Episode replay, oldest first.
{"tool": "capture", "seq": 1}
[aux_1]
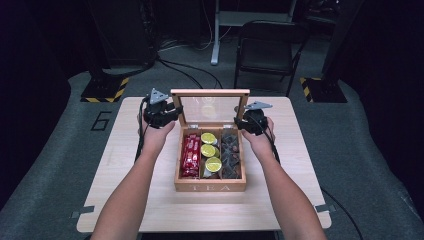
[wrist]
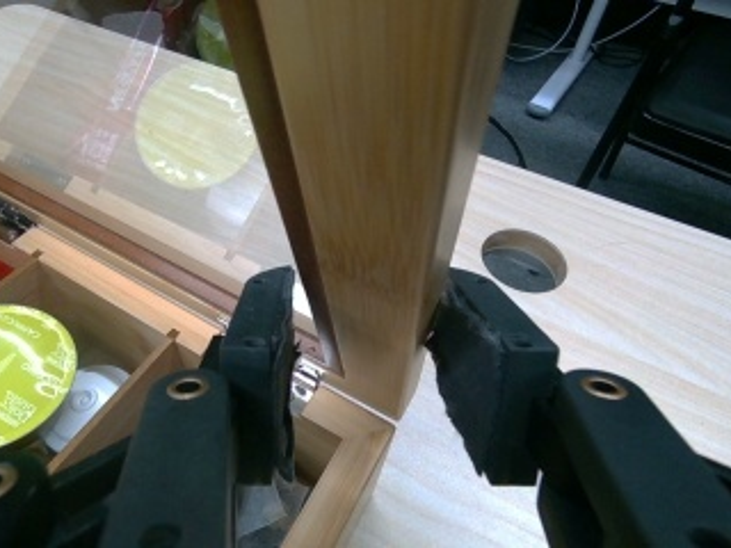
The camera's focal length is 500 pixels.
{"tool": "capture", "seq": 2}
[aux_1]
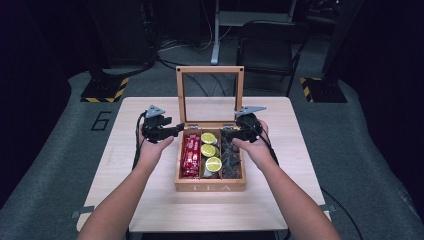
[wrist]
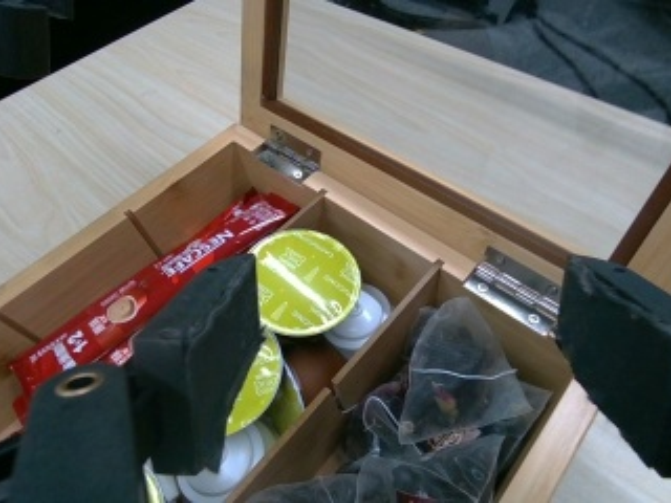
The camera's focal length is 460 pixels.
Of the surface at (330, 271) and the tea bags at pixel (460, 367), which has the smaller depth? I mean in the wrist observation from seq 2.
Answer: the tea bags at pixel (460, 367)
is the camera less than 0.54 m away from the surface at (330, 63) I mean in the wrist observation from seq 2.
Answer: yes
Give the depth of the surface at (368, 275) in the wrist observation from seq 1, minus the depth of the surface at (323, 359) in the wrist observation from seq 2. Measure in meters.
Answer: -0.125 m
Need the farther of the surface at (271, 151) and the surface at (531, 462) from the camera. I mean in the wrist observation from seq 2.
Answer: the surface at (271, 151)
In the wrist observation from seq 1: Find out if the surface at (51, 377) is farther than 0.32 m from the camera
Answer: no
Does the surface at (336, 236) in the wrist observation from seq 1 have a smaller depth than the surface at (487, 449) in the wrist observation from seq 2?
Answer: yes
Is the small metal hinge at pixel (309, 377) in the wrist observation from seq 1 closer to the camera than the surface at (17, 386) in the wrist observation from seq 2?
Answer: yes
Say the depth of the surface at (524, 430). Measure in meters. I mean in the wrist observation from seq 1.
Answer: about 0.077 m
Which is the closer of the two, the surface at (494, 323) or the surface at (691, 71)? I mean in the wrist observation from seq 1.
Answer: the surface at (494, 323)
